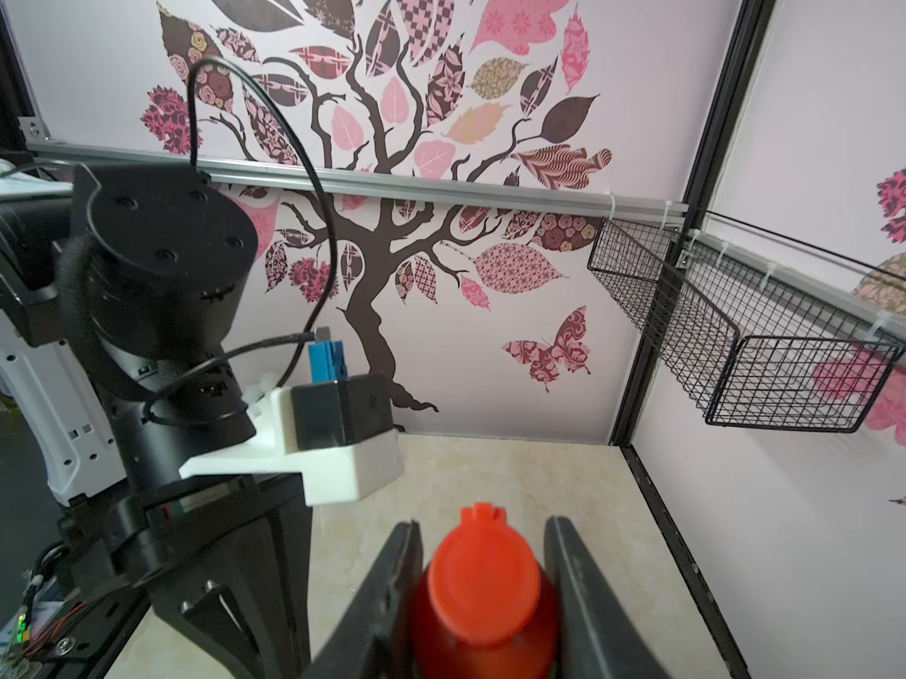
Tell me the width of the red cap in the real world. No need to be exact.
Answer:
~0.02 m
